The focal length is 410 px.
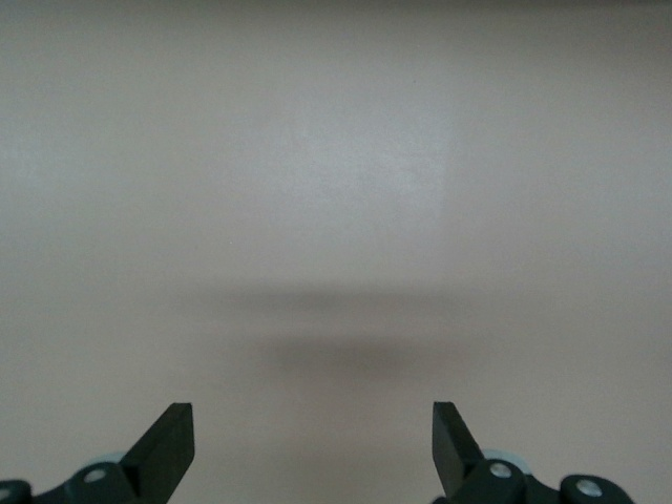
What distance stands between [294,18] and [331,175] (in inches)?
7.85

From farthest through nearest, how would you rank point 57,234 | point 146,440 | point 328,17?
1. point 57,234
2. point 328,17
3. point 146,440

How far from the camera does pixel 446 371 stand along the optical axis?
534mm

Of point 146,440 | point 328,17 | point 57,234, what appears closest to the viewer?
point 146,440

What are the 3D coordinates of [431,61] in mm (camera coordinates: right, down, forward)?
(114, -242, 502)

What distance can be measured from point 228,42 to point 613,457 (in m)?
0.737

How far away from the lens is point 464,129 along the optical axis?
50.8 cm

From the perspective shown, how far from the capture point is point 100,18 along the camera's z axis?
1.667 ft

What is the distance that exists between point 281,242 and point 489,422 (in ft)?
1.196

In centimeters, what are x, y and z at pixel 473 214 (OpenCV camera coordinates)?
(17.0, -5.3, 51.7)

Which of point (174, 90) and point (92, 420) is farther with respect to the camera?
point (92, 420)

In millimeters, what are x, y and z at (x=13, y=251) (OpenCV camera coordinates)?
(-434, -7, 537)

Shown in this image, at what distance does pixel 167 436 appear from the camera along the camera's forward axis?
5.07 inches

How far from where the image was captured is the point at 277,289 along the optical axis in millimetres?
531

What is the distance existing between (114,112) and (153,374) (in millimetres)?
347

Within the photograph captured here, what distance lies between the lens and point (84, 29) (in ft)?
1.673

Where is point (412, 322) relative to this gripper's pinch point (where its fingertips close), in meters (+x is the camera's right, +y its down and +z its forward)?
(0.105, 0.024, 0.366)

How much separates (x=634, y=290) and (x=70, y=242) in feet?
2.421

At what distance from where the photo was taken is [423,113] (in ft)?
1.665

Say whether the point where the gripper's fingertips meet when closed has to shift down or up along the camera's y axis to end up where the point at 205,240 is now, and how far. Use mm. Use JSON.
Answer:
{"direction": "up", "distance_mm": 83}

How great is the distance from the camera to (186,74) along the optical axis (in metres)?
0.511

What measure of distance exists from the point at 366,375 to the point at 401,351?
56 millimetres

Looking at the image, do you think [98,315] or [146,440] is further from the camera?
[98,315]

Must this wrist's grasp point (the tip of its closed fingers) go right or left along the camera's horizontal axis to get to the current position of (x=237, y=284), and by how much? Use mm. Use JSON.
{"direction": "left", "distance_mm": 122}

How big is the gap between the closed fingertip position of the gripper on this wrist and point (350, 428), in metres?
0.417

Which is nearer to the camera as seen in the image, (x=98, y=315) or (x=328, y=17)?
(x=328, y=17)

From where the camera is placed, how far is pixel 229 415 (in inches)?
21.56
